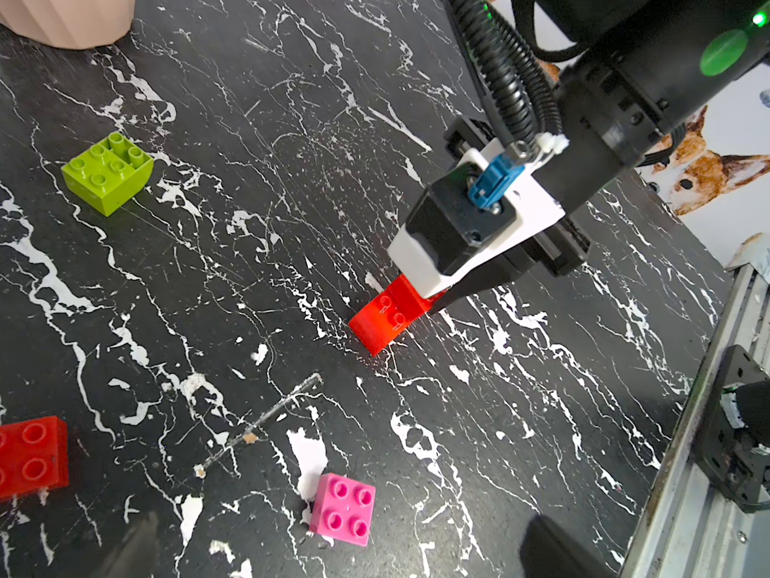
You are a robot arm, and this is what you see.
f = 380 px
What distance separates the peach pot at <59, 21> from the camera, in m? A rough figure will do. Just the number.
0.28
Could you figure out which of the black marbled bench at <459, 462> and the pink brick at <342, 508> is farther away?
black marbled bench
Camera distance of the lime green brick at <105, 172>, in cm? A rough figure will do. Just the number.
25
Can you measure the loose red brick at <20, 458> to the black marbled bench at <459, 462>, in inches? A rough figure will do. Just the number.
10
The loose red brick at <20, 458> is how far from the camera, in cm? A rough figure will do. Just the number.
18
